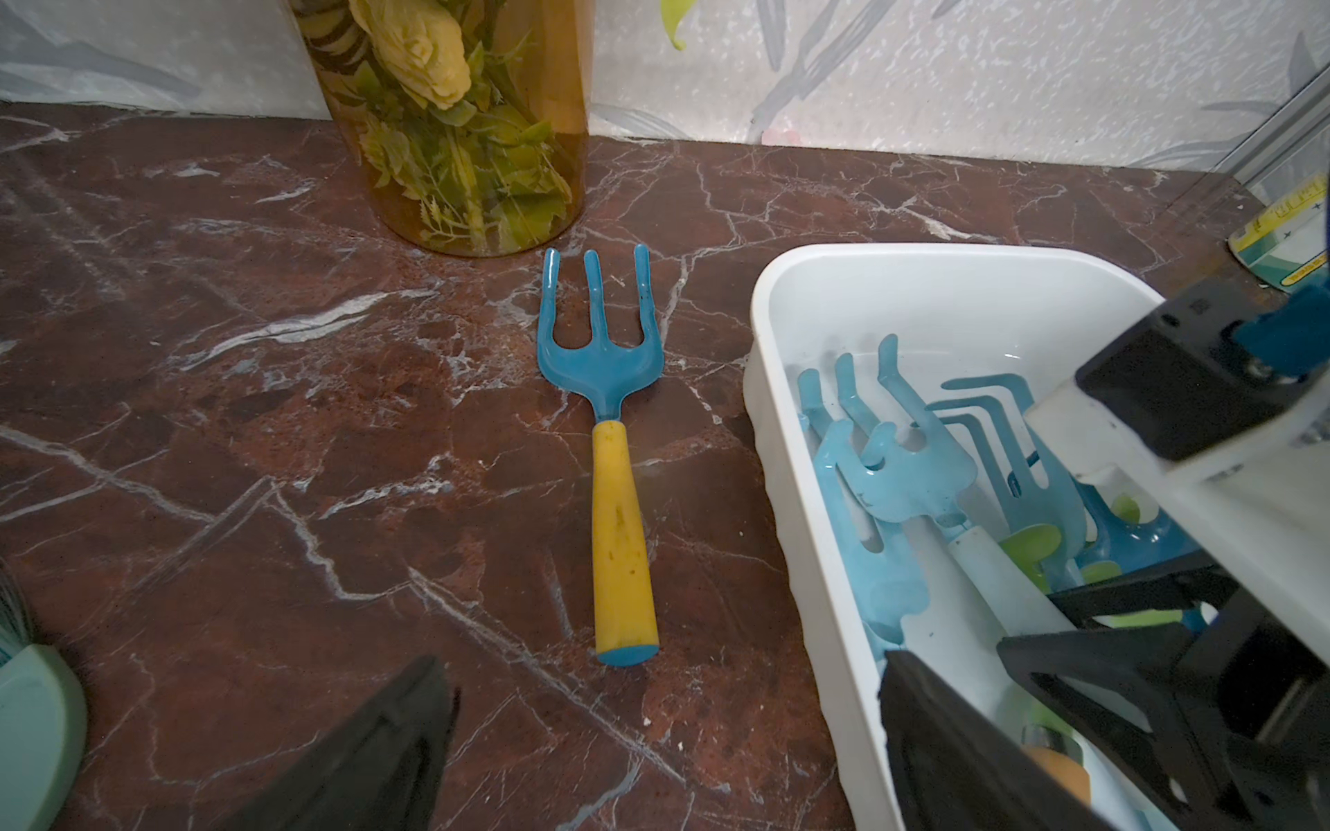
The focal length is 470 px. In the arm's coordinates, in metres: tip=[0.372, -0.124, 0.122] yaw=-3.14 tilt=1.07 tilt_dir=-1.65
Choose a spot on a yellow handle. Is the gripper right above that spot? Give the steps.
Yellow handle: at (625, 610)
Where the gripper would land: (622, 711)
Error right in the image ≈ -0.002 m
Error up in the image ≈ 0.031 m
Image right, in the arm's axes = (cos(yaw), sin(yaw)) = (cos(-3.14), sin(-3.14)) = (-1.000, -0.002)
Image up, in the arm's axes = (-sin(yaw), cos(yaw)) = (0.002, -1.000)
Move = error right × image right + error up × image up = -0.002 × (-1.000, -0.002) + 0.031 × (0.002, -1.000) = (0.002, -0.031) m
New position = tip + move = (0.372, -0.124) + (0.002, -0.031) = (0.374, -0.155) m
Length of the move = √(0.002² + (-0.031)²) = 0.031 m
Lined up (within 0.02 m)? 0.031 ≥ 0.02, so no
